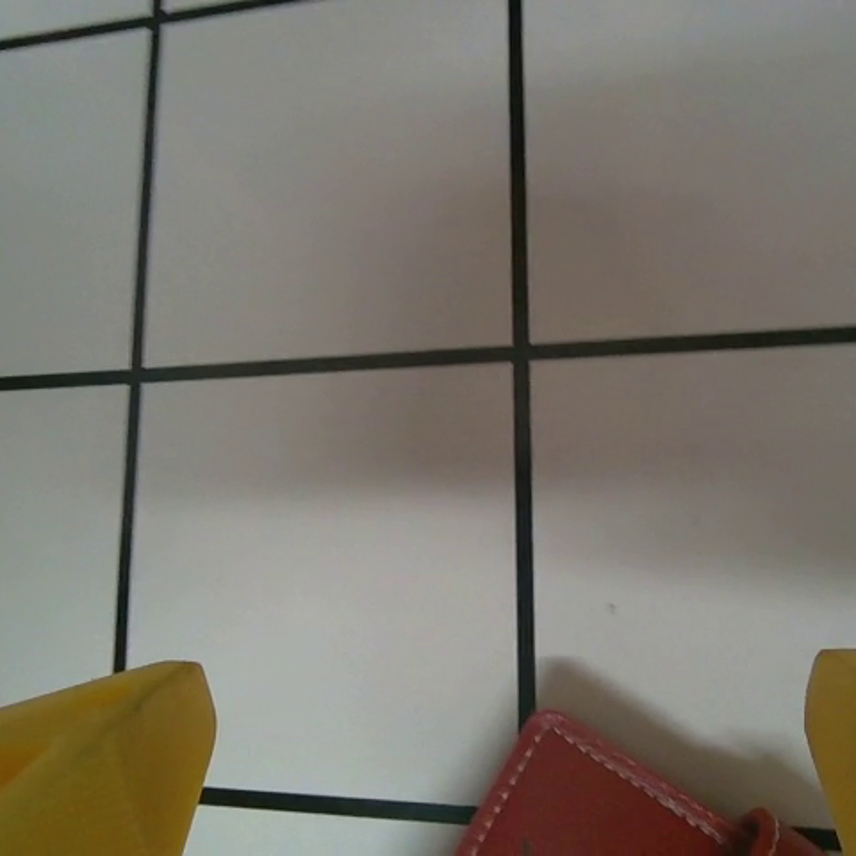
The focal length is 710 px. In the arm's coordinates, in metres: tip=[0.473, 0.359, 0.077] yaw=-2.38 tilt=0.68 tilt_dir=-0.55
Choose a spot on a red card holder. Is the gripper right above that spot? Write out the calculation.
Red card holder: at (567, 794)
Going straight down, the gripper lands at: (561, 647)
Gap right in the picture ≈ 0.001 m
Gap up in the picture ≈ -0.026 m
Picture right, in the arm's axes = (cos(yaw), sin(yaw)) = (cos(-2.38), sin(-2.38)) = (-0.724, -0.690)
Picture up, in the arm's axes = (-sin(yaw), cos(yaw)) = (0.690, -0.724)
Move = gap right × picture right + gap up × picture up = 0.001 × (-0.724, -0.690) + (-0.026) × (0.690, -0.724) = (-0.019, 0.018) m
Target = tip + move = (0.473, 0.359) + (-0.019, 0.018) = (0.454, 0.377) m
Distance to move = √((-0.019)² + 0.018²) = 0.026 m
Lined up (within 0.02 m)? 0.026 ≥ 0.02, so no
